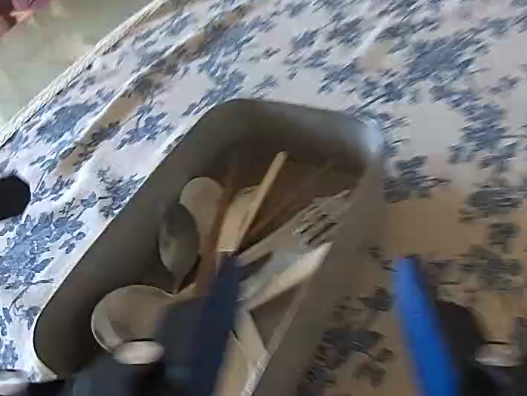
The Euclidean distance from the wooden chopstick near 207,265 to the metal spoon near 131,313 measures 0.055m.
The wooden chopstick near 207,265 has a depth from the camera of 0.260m.
